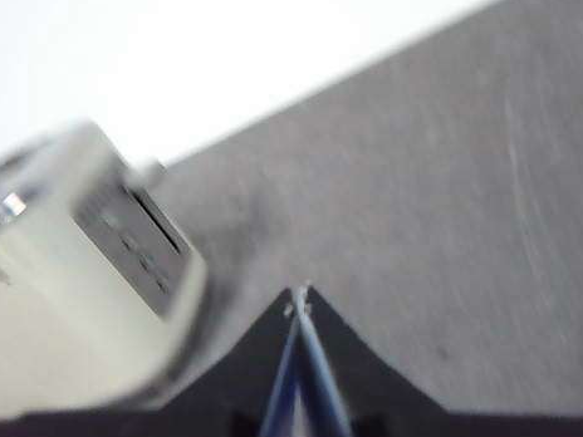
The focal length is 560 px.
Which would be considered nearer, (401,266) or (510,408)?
(510,408)

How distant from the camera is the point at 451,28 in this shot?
71.7 cm

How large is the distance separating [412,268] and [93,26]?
581 millimetres

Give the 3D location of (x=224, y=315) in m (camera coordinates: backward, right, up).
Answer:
(-0.471, -0.055, -0.080)

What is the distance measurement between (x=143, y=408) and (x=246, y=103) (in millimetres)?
483

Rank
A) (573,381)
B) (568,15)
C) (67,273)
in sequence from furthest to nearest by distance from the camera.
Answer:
(568,15) > (67,273) > (573,381)

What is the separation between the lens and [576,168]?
0.389 m

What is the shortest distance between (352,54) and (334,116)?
0.380ft

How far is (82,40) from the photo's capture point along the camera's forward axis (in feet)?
2.522

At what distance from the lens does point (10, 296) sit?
0.378 meters

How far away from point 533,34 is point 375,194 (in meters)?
0.260

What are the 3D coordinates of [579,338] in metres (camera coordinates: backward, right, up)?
(-0.290, 0.146, -0.061)

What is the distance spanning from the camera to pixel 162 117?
82.8 centimetres

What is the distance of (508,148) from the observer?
447 mm

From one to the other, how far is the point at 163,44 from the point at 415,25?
0.335m

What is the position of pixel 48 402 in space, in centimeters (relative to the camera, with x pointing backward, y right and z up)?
(-43.8, -18.3, -13.8)

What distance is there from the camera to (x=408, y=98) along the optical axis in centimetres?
61.6

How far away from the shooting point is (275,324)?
0.354 ft

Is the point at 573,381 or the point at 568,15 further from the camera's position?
the point at 568,15

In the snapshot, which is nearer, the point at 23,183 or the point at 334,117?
the point at 23,183

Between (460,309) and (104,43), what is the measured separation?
62.6 cm

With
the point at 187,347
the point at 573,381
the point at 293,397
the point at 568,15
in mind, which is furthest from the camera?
the point at 568,15

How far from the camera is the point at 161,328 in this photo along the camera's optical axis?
1.390 ft
